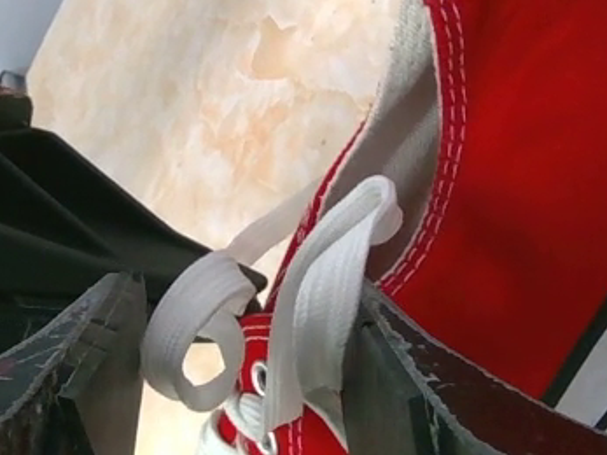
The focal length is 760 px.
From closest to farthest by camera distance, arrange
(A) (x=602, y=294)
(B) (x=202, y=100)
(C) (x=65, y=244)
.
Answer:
(A) (x=602, y=294)
(C) (x=65, y=244)
(B) (x=202, y=100)

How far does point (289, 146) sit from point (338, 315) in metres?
0.18

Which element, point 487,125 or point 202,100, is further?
point 202,100

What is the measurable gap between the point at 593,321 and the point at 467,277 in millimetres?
23

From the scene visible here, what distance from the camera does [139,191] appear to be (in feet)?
1.37

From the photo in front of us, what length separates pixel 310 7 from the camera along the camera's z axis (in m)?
0.32

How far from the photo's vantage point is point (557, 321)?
0.14 metres

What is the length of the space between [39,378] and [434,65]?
8.7 cm

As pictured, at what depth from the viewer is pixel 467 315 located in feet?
0.48

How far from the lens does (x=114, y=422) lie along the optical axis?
4.85 inches

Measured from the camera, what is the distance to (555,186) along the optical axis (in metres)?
0.13

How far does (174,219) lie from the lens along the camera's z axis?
1.236 feet

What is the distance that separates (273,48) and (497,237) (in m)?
0.22

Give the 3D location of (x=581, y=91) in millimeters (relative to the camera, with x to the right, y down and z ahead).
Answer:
(46, -23, 128)

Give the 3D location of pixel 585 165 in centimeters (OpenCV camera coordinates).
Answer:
(4.8, -1.1, 13.1)

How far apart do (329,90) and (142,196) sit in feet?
0.51

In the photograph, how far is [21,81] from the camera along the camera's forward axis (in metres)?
0.71

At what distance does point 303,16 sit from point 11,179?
185 mm

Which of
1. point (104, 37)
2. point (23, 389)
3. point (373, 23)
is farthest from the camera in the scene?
point (104, 37)

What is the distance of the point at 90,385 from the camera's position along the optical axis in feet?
0.34

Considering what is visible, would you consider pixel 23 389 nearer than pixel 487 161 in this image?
Yes

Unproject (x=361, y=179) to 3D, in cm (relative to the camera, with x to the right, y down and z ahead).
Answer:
(1.1, -1.0, 15.5)

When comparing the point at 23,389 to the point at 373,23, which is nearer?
the point at 23,389
